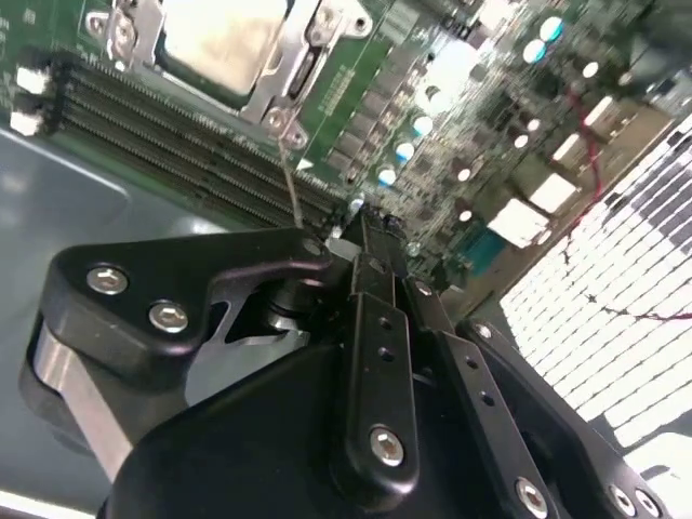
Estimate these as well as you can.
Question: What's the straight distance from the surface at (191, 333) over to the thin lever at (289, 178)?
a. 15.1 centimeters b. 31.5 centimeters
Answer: a

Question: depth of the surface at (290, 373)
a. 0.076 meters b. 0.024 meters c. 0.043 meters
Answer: a

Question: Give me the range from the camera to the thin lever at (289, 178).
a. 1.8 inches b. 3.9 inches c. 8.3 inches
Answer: c

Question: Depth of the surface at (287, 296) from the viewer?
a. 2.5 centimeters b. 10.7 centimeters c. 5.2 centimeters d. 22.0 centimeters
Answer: b

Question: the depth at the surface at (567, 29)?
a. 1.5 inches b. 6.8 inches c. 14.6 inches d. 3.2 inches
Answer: b

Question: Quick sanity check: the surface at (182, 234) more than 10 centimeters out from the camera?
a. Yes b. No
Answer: a

